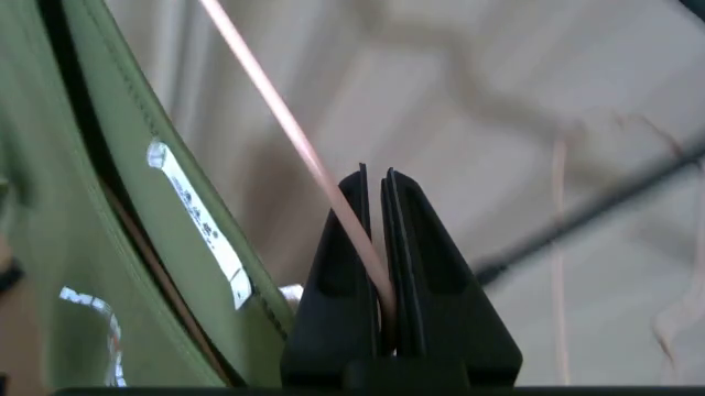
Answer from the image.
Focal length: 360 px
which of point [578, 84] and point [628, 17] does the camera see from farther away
point [578, 84]
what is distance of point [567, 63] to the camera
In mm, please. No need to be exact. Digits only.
494
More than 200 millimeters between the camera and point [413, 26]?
Yep
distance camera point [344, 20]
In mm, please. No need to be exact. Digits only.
530
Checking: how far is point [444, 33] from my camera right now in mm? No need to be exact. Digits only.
511
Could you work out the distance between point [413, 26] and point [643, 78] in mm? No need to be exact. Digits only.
329
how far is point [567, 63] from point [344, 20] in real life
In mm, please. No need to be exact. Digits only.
325
